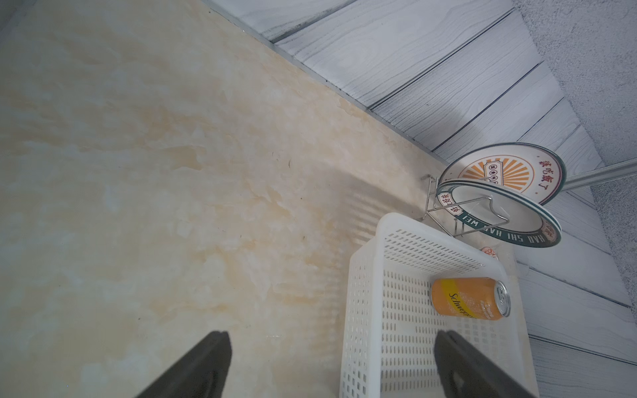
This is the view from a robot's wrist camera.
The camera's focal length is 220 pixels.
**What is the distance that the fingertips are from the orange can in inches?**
roughly 14.6 inches

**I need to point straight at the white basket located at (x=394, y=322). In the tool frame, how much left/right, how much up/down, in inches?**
4.6 inches right, 9.4 inches down

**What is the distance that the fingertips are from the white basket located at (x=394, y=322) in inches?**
roughly 12.9 inches

